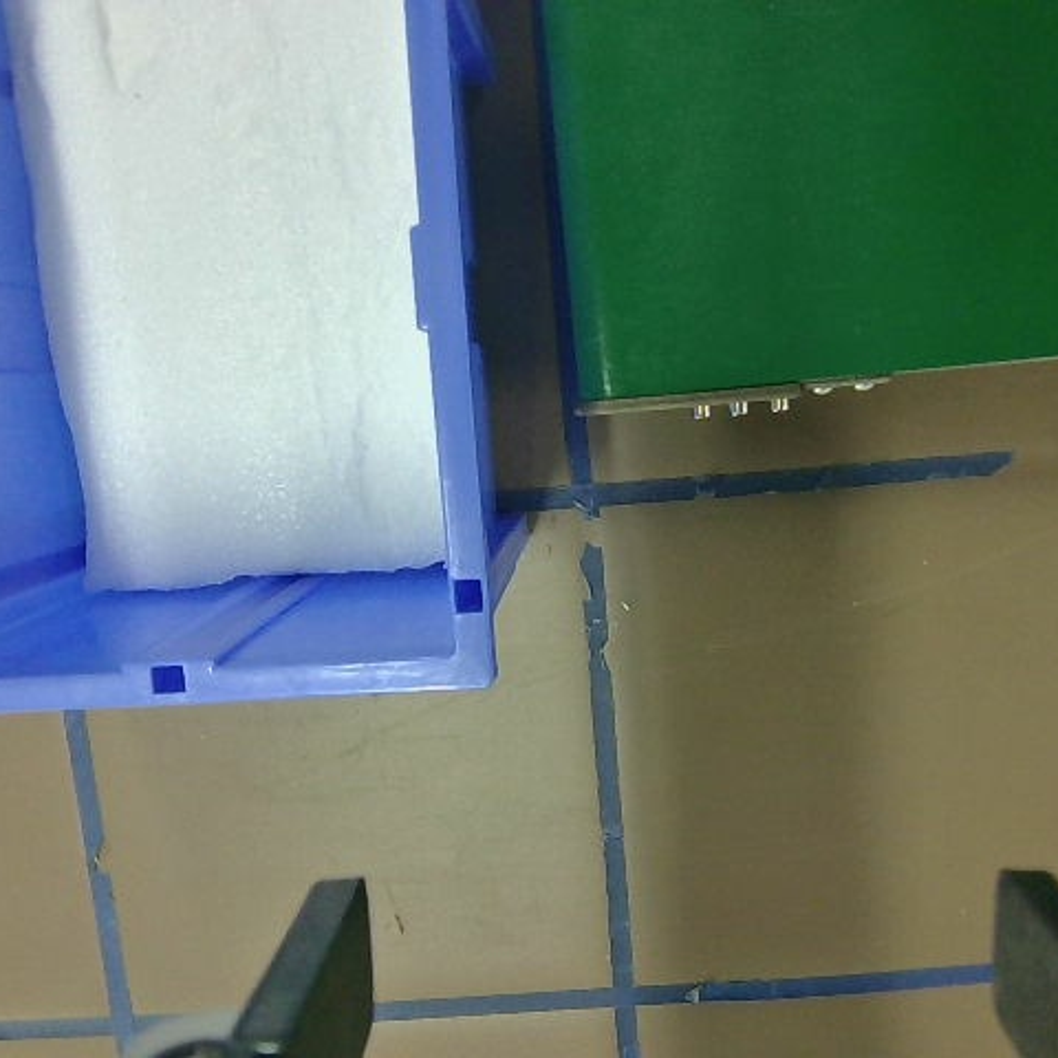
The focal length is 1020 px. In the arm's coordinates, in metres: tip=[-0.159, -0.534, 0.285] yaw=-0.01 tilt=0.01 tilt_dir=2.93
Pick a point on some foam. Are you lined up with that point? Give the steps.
Foam: at (219, 144)
Where the gripper would land: (633, 590)
Gap right in the image: about -0.158 m
Gap up in the image: about 0.183 m
Image right, in the arm's axes = (cos(yaw), sin(yaw)) = (cos(-0.01), sin(-0.01)) = (1.000, -0.010)
Image up, in the arm's axes = (-sin(yaw), cos(yaw)) = (0.010, 1.000)
Move = gap right * image right + gap up * image up = -0.158 * (1.000, -0.010) + 0.183 * (0.010, 1.000) = (-0.156, 0.185) m
New position = tip + move = (-0.159, -0.534) + (-0.156, 0.185) = (-0.315, -0.349) m
Length of the move = sqrt((-0.156)^2 + 0.185^2) = 0.242 m
Lined up (within 0.02 m)? 0.242 >= 0.02, so no
